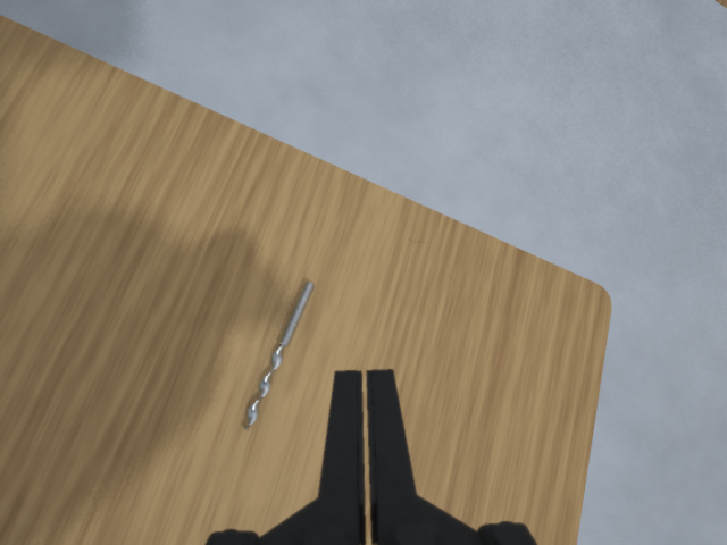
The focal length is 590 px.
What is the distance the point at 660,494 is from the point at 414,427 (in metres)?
0.133

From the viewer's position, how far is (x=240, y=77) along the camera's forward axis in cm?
26.5

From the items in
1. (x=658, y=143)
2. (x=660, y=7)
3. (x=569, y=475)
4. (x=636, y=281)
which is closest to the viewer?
(x=569, y=475)

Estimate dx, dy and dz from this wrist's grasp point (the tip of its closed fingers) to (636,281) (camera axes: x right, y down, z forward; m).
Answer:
(0.145, -0.022, 0.178)

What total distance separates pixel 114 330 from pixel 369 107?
15.4cm

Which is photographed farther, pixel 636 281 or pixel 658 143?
pixel 658 143

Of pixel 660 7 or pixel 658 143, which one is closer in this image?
pixel 658 143

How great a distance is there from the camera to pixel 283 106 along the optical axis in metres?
0.268

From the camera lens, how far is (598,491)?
0.273 metres

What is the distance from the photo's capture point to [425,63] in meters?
0.301

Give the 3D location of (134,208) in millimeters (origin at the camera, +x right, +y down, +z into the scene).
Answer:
(-92, -26, 235)

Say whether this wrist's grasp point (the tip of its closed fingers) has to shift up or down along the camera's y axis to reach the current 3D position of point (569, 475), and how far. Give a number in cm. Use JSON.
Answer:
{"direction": "down", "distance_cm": 6.7}

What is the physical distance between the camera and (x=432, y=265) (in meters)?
0.273

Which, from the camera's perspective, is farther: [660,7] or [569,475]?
[660,7]

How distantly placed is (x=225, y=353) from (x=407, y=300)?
8.3cm

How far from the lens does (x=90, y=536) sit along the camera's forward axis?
7.96 inches

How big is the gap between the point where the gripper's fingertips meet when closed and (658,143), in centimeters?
29.0

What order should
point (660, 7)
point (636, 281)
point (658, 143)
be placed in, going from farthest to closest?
point (660, 7)
point (658, 143)
point (636, 281)

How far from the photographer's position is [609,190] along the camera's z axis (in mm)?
322

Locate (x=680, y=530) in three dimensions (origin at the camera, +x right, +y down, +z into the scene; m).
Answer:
(0.153, 0.125, 0.282)

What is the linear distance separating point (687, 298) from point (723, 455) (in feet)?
0.273

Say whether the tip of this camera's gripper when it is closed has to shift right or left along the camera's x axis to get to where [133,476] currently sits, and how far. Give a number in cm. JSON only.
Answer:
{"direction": "left", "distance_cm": 8.3}

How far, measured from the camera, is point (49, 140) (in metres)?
0.230

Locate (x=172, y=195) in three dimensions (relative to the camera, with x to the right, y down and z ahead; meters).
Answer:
(-0.079, -0.032, 0.241)

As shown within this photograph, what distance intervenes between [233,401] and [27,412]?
0.071m

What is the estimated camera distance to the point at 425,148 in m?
0.288

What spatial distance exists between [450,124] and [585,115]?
88 mm
